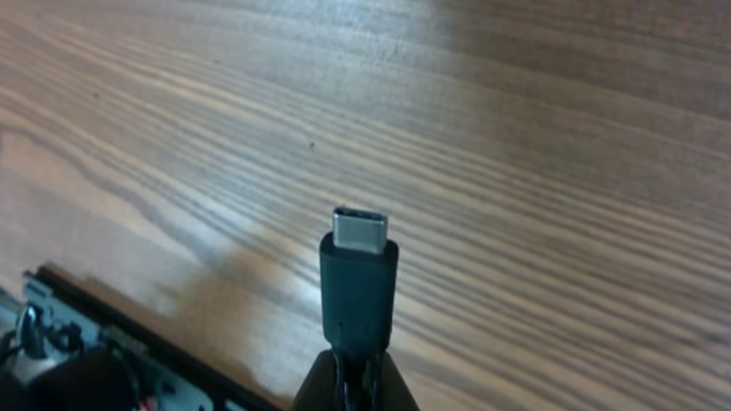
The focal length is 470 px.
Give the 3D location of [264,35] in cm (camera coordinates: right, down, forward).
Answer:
(-6.3, -10.6, 28.8)

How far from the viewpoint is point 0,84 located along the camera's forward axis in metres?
0.42

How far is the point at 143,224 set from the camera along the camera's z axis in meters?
0.37

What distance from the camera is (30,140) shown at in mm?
414

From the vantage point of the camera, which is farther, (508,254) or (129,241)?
(129,241)

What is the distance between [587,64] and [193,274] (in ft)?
0.99

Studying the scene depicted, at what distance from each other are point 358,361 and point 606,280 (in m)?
0.19

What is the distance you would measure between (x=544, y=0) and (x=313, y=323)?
23.8 cm

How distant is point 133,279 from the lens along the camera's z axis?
395mm

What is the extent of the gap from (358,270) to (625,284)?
0.653ft

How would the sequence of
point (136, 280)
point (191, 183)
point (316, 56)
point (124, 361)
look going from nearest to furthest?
1. point (316, 56)
2. point (191, 183)
3. point (124, 361)
4. point (136, 280)

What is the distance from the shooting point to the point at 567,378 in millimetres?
255

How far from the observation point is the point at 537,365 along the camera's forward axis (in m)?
0.26

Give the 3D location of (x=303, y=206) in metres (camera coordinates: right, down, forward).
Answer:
(-0.040, 0.001, 0.304)

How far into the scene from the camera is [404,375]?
0.30m

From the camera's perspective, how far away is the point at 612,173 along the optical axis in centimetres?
22.4

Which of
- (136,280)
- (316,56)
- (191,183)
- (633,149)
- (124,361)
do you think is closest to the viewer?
(633,149)

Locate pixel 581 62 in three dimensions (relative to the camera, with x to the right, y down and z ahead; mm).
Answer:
(101, -67, 220)

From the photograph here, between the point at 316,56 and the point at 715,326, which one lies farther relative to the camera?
the point at 316,56

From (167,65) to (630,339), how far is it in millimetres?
333

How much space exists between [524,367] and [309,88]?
0.669 ft

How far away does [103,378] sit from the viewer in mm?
348
